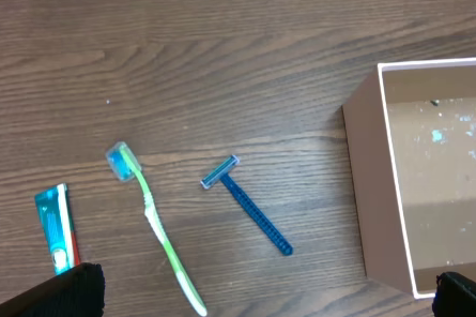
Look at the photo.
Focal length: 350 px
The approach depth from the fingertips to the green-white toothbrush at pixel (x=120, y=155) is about 24.2 cm.
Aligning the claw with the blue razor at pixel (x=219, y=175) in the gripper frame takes 4.7 cm to the left and 9.3 cm down.
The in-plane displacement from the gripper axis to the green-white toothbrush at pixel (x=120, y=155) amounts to 14.7 cm to the left and 7.6 cm down.
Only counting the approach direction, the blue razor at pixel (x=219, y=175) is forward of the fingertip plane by 23.3 cm.
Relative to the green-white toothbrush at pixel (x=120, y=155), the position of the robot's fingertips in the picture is lower.
